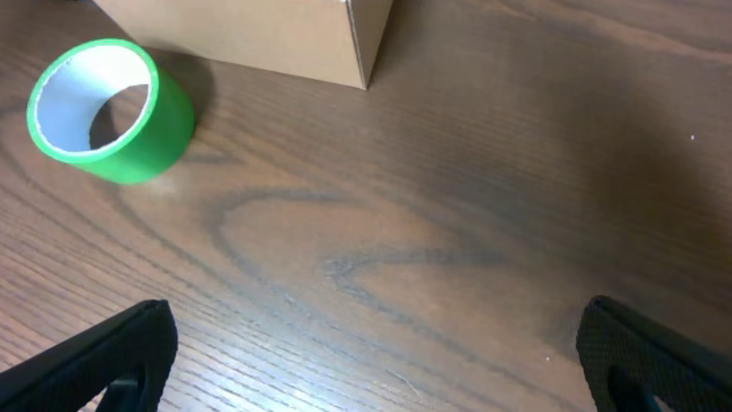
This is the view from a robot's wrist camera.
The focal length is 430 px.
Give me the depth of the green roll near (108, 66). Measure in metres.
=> 0.302 metres
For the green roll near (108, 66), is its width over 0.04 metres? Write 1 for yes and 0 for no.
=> 1
